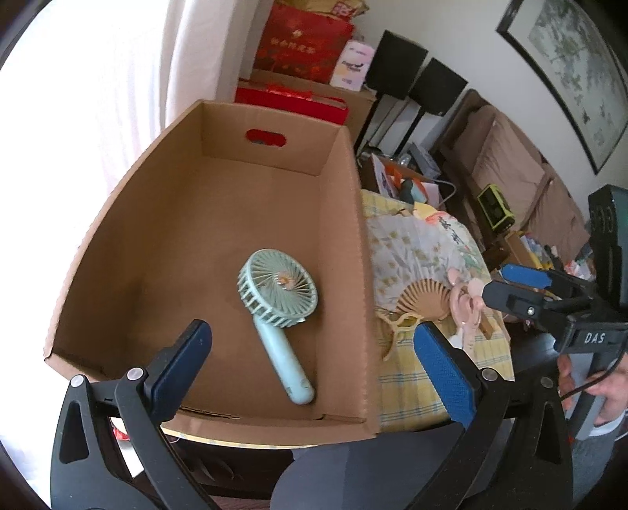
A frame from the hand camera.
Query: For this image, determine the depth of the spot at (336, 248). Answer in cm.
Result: 25.8 cm
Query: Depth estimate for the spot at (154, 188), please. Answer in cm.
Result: 23.2 cm
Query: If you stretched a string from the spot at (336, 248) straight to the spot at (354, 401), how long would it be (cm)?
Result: 15.8 cm
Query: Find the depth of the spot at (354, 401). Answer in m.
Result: 0.141 m
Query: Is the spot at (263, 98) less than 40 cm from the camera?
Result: nope
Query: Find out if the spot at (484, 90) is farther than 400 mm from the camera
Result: yep
